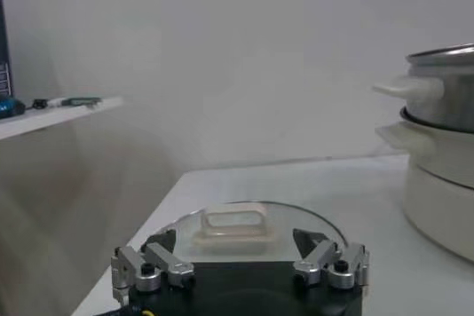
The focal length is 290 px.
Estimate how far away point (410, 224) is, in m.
0.40
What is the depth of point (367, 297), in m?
0.29
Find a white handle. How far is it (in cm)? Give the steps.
Pixel: (419, 90)
Endpoints: (372, 87), (444, 91)
Size in the image = √((444 - 372)² + (91 - 87)²) = 72 px
Physical size ≈ 8.0 cm
Depth = focal length × physical size / size in the image = 290 × 8.0 / 72 = 32.2 cm
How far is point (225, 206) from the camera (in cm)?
39.2
